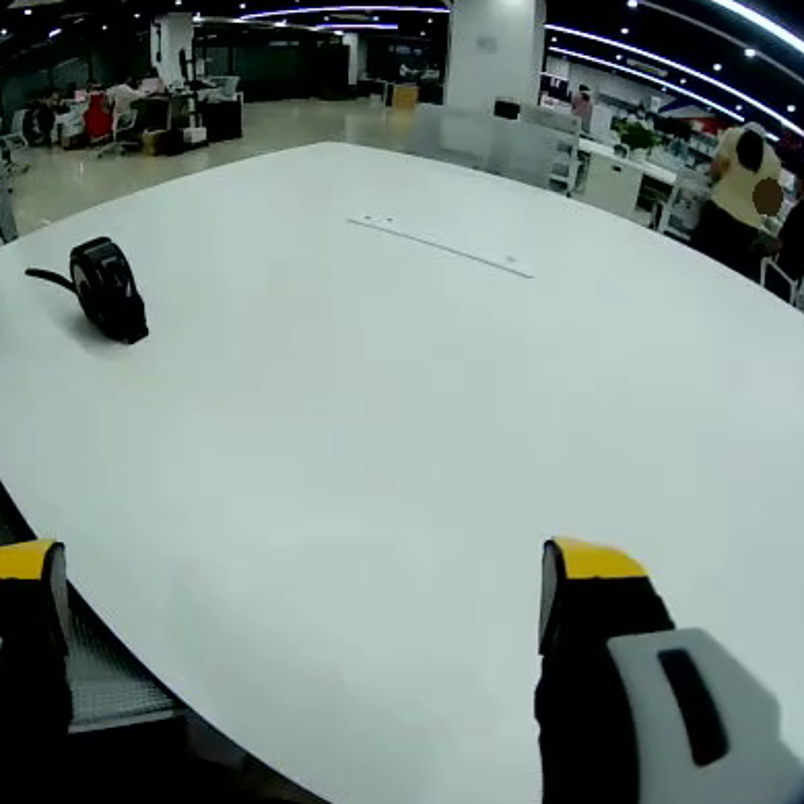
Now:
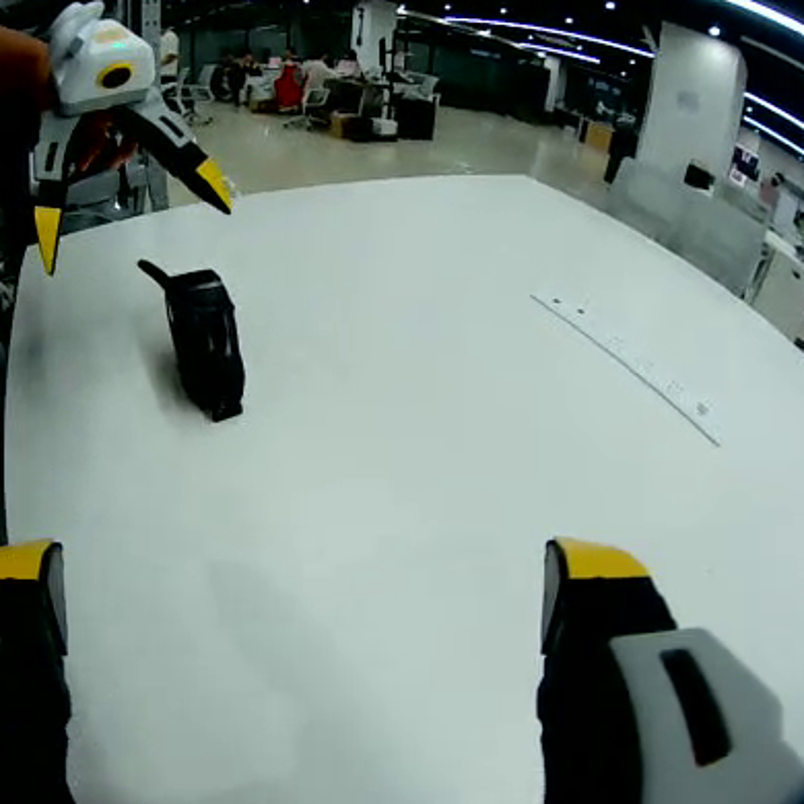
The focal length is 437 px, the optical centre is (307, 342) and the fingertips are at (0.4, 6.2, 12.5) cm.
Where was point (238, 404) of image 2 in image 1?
[145, 327]
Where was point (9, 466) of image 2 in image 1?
out of view
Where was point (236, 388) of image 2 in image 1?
[140, 315]
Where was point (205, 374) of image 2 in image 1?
[115, 309]
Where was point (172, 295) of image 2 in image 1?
[76, 261]
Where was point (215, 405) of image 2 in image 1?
[127, 334]
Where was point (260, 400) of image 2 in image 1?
[158, 326]
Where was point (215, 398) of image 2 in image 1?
[125, 329]
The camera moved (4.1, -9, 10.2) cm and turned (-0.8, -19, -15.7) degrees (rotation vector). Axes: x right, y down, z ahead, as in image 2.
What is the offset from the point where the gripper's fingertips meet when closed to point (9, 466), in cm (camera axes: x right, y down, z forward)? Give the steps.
In image 1: out of view, so can't triangulate
Depth ≈ 26.3 cm
Right of the camera ≈ -22.4 cm
Down from the camera ≈ 9.3 cm
From the fingertips = (right, down, depth) - fingertips = (-22.4, 9.3, 26.3) - (0.4, 6.2, 12.5) = (-22.8, 3.1, 13.8) cm
If I closed now, would that point be between the fingertips? no
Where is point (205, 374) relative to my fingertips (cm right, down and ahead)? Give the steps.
In image 1: (115, 309)
Lens distortion: too large to triangulate
Depth ≈ 30.7 cm
Right of the camera = (x - centre x) * depth / focal length = (205 - 307) * 30.7 / 437 = -7.2 cm
Down from the camera = (y - centre y) * depth / focal length = (374 - 342) * 30.7 / 437 = 2.2 cm
From the fingertips = (right, down, depth) - fingertips = (-7.2, 2.2, 30.7) - (0.4, 6.2, 12.5) = (-7.6, -4.0, 18.2) cm
If I closed now, would that point be between the fingertips? no
